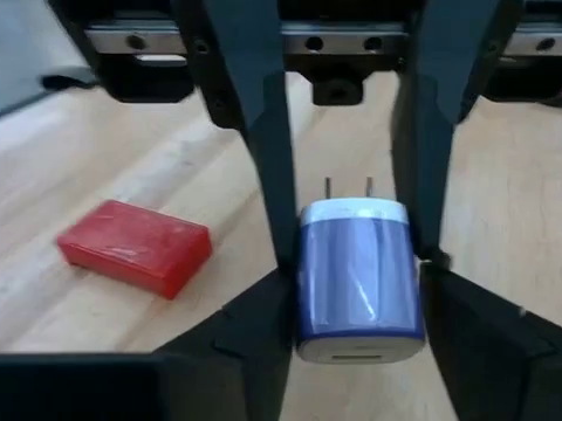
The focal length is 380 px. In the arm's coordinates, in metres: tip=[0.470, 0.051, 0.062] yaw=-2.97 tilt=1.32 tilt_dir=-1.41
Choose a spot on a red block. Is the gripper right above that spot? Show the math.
Red block: pixel (144, 247)
Spot straight below the gripper: (360, 276)
Offset right in the image ≈ -0.090 m
Offset up in the image ≈ 0.051 m
Image right, in the arm's axes = (cos(yaw), sin(yaw)) = (cos(-2.97), sin(-2.97)) = (-0.985, -0.171)
Image up, in the arm's axes = (-sin(yaw), cos(yaw)) = (0.171, -0.985)
Move = offset right · image right + offset up · image up = -0.090 · (-0.985, -0.171) + 0.051 · (0.171, -0.985) = (0.097, -0.035) m
Target = tip + move = (0.470, 0.051) + (0.097, -0.035) = (0.567, 0.016) m
Length of the move = √(0.097² + (-0.035)²) = 0.103 m
Lined up (within 0.02 m)? 0.103 ≥ 0.02, so no
